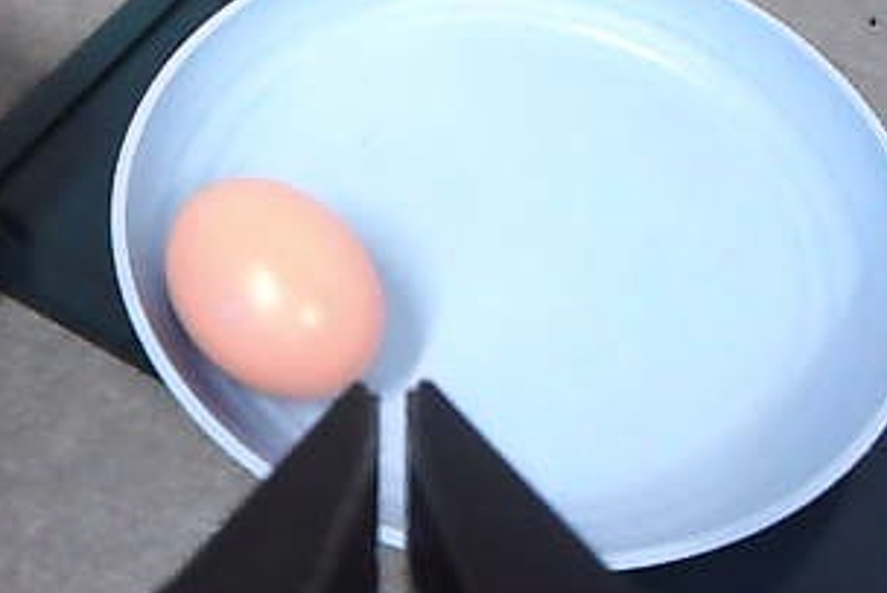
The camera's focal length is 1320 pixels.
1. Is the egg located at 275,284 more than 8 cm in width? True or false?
False
